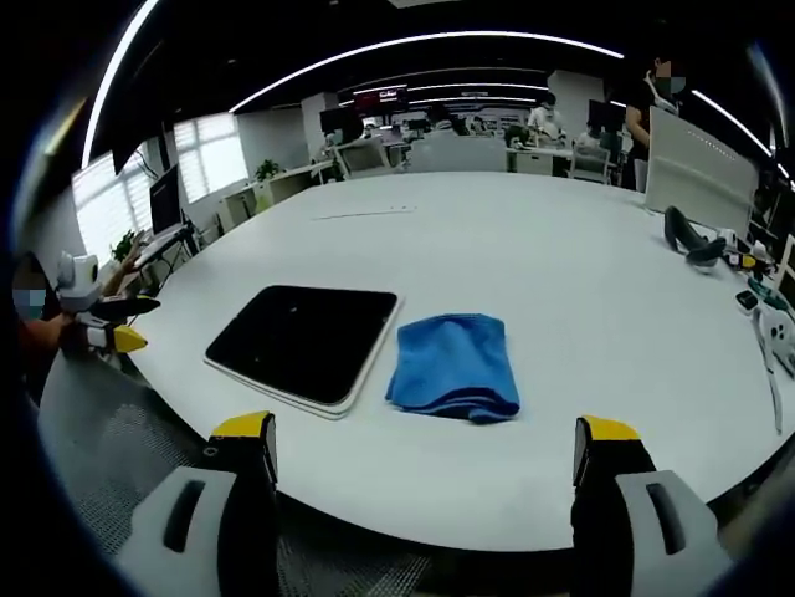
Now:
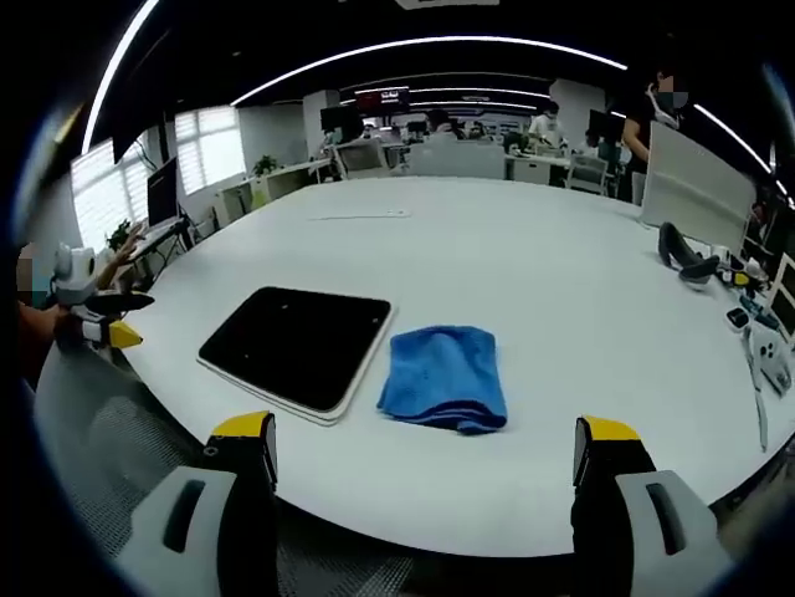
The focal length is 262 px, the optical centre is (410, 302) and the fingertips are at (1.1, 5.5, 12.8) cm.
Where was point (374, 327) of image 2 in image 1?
[380, 320]
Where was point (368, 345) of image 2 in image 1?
[375, 337]
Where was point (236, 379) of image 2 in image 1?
[243, 377]
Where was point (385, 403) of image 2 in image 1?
[393, 394]
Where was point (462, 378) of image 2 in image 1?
[472, 366]
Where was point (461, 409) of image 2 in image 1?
[471, 397]
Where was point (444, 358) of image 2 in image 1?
[452, 347]
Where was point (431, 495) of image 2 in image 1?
[442, 488]
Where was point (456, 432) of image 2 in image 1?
[467, 421]
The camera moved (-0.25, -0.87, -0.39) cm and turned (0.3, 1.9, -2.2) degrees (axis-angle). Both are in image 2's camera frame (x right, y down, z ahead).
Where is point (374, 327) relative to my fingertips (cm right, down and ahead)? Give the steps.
Same point in image 1: (380, 320)
Lens distortion: small
Corrected for the turn = (380, 320) rotated by (-0.3, -1.9, 2.2) degrees = (370, 320)
Disparity in y = 320 - 327 = -7 px, too small to triangulate
Depth ≈ 27.8 cm
Right of the camera = (x - centre x) · depth / focal length = (374 - 410) · 27.8 / 262 = -3.8 cm
Down from the camera = (y - centre y) · depth / focal length = (327 - 302) · 27.8 / 262 = 2.7 cm
Offset = (right, down, depth) - fingertips = (-3.8, 2.7, 27.8) - (1.1, 5.5, 12.8) = (-4.9, -2.8, 15.0) cm
Would closing now pinch that exact spot? no
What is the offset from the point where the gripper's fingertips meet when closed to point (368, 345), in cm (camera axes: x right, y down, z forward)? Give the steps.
Same point in image 1: (375, 337)
Lens distortion: small
Corrected for the turn = (375, 337) rotated by (-0.3, -1.9, 2.2) degrees = (365, 337)
Disparity in y = 337 - 345 = -8 px, too small to triangulate
Depth ≈ 25.6 cm
Right of the camera = (x - centre x) · depth / focal length = (368 - 410) · 25.6 / 262 = -4.1 cm
Down from the camera = (y - centre y) · depth / focal length = (345 - 302) · 25.6 / 262 = 4.2 cm
Offset = (right, down, depth) - fingertips = (-4.1, 4.2, 25.6) - (1.1, 5.5, 12.8) = (-5.2, -1.3, 12.8) cm
Would closing now pinch that exact spot? no
